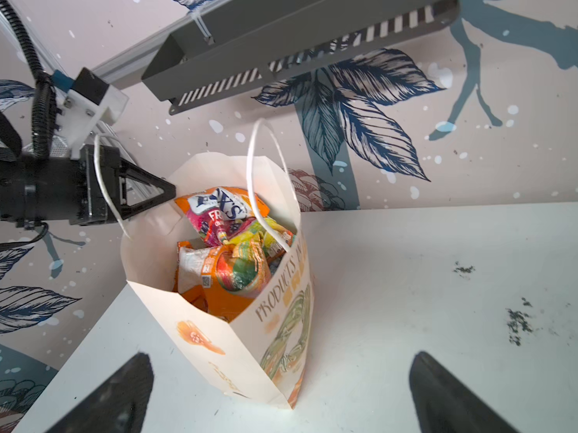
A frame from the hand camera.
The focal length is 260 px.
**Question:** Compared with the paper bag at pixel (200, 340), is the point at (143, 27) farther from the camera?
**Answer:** yes

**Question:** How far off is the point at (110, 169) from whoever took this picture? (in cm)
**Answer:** 24.1cm

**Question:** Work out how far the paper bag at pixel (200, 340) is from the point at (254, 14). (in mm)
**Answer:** 409mm

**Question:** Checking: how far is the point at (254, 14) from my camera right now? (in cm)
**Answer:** 37.8cm

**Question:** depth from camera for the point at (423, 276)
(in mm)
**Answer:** 435mm

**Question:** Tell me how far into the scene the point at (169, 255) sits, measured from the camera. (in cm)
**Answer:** 33.7cm

